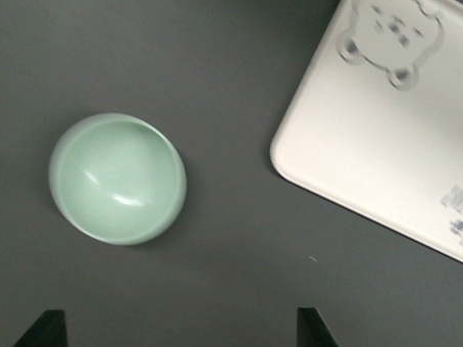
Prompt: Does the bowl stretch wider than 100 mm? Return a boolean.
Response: true

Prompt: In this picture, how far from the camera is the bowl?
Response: 454 mm

